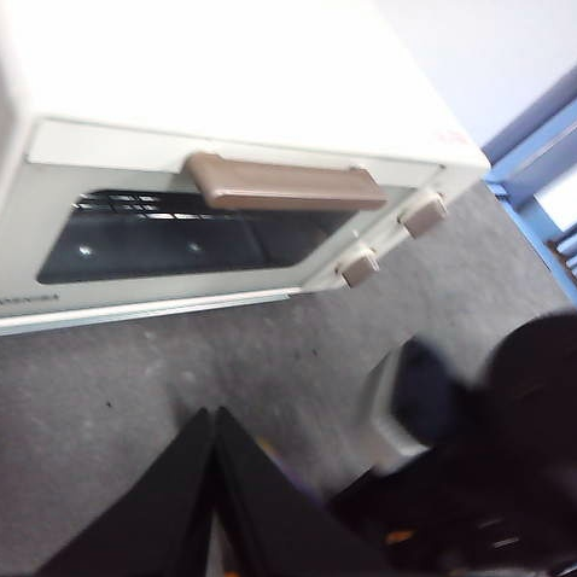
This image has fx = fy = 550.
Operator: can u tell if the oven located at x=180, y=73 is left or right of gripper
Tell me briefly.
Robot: Left, that's it.
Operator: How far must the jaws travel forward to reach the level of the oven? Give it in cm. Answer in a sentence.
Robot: The oven is 17.7 cm ahead.
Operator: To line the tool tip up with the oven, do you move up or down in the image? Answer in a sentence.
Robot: The answer is up.
